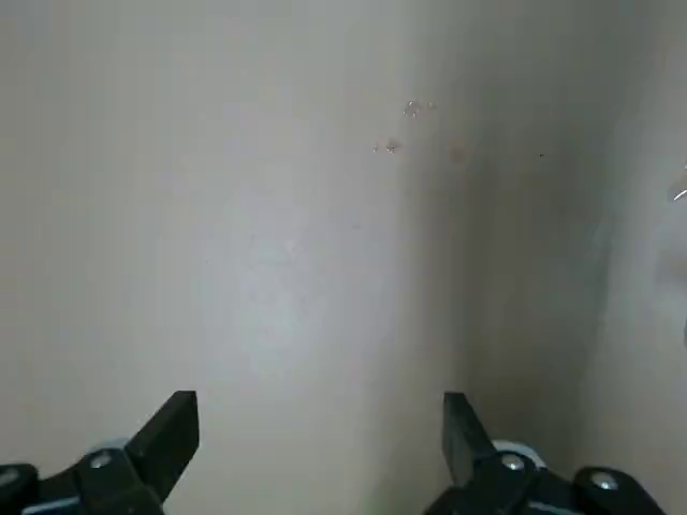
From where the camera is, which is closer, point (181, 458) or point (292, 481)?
point (181, 458)

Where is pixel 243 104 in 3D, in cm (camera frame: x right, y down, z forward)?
(-13.3, -20.8, 54.2)

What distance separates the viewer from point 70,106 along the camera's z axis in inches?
21.67

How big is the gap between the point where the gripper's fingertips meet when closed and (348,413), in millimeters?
493

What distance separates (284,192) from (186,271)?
181 mm

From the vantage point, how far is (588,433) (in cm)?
60.7

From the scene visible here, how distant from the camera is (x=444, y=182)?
0.55 meters

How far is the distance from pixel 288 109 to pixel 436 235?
0.841ft

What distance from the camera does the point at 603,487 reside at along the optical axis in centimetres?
8.7

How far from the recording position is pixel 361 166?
551 millimetres

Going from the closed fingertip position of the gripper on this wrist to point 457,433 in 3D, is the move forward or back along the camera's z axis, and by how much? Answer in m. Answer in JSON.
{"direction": "back", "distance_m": 0.036}

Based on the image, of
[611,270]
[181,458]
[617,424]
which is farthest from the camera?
[617,424]

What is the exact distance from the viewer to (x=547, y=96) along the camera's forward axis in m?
0.52

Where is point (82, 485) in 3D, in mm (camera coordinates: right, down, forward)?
(-58, 49, 90)

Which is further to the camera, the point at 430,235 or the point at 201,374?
the point at 201,374

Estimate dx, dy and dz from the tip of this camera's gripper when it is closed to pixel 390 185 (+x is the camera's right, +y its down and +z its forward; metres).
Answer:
(0.068, -0.155, 0.397)

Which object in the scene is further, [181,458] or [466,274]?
[466,274]

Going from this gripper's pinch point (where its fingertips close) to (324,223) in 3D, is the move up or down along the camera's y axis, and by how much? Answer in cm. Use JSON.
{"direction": "up", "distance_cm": 10.5}

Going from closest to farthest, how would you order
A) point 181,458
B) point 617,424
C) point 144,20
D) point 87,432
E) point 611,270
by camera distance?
point 181,458
point 144,20
point 611,270
point 617,424
point 87,432

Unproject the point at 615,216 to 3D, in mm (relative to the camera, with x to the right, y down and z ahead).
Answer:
(359, -63, 548)

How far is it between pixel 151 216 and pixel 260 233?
15.3cm

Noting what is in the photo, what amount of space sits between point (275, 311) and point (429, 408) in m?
0.27

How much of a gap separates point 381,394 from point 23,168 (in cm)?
59.3

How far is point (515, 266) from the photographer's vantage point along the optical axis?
22.31 inches

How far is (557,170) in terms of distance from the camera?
541 mm

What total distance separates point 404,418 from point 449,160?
37.6 cm

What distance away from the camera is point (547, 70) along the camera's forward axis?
1.701ft
